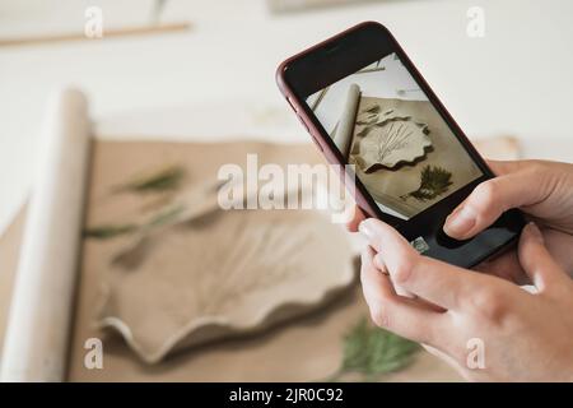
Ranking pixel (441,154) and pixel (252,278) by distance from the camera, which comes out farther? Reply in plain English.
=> Probably pixel (252,278).
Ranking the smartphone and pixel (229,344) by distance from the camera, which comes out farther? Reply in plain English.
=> Probably pixel (229,344).
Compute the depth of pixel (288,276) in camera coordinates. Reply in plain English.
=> I'd say 65.9 centimetres.
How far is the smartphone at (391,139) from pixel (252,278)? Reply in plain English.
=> Just about 19.0 centimetres.
